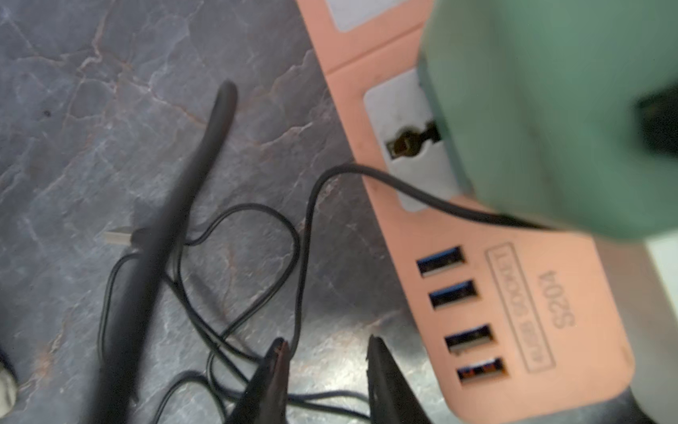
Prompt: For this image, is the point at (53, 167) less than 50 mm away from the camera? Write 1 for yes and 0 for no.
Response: 0

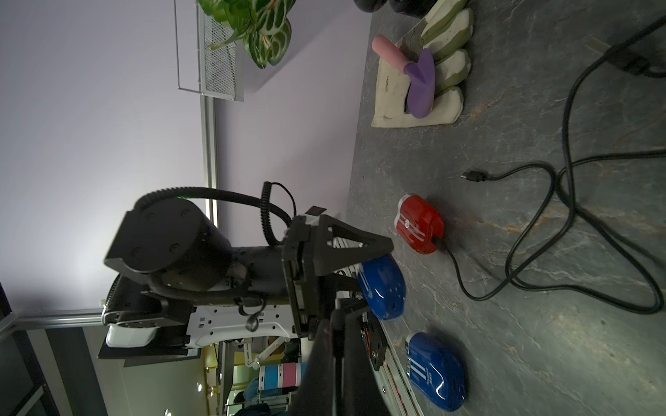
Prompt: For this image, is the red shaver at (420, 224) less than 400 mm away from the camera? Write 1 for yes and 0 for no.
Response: 1

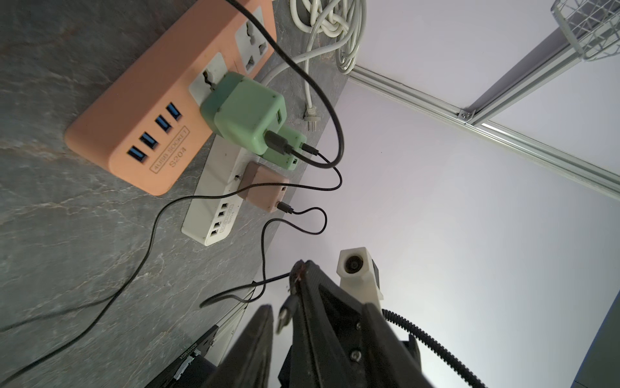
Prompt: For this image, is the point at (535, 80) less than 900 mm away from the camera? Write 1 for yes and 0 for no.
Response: 1

